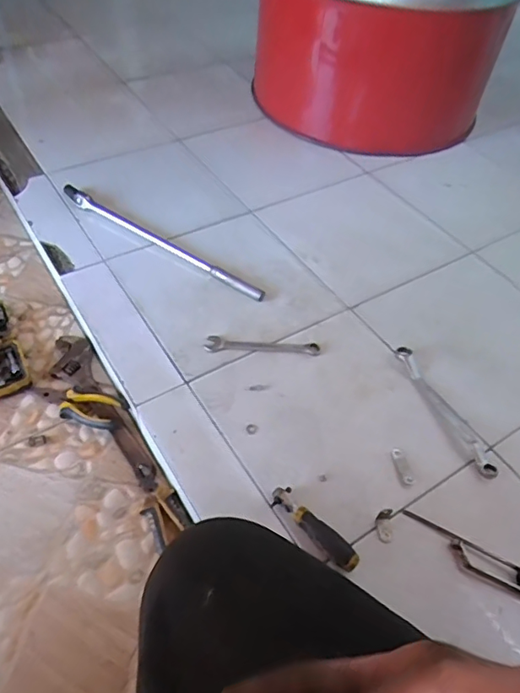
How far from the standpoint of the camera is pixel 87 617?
0.615 metres

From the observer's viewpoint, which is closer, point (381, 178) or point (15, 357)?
point (15, 357)

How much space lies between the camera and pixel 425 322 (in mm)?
885

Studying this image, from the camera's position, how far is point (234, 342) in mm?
805

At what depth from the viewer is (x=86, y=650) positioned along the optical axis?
59.4 cm

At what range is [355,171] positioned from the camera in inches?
49.20

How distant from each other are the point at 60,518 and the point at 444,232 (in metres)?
0.912

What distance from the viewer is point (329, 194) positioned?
46.59 inches

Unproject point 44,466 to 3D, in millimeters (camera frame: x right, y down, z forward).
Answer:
(-301, 168, 733)

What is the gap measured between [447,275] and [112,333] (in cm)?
60.5

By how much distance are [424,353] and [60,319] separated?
60.9 centimetres

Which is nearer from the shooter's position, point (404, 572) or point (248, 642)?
point (248, 642)

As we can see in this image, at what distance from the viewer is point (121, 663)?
58.8 cm

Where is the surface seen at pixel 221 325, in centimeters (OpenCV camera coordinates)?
(-6.1, -3.4, 82.9)

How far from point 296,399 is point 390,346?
0.198 metres

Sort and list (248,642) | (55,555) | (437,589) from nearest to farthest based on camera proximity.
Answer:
1. (248,642)
2. (437,589)
3. (55,555)

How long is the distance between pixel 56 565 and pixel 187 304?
1.377 feet

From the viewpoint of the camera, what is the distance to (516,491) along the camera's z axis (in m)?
0.679

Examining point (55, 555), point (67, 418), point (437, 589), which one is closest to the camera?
point (437, 589)

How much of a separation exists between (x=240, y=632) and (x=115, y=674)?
295 mm

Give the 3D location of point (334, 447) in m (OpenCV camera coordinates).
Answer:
(0.100, 0.135, 0.703)

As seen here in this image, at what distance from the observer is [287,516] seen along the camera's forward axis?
62.7 cm
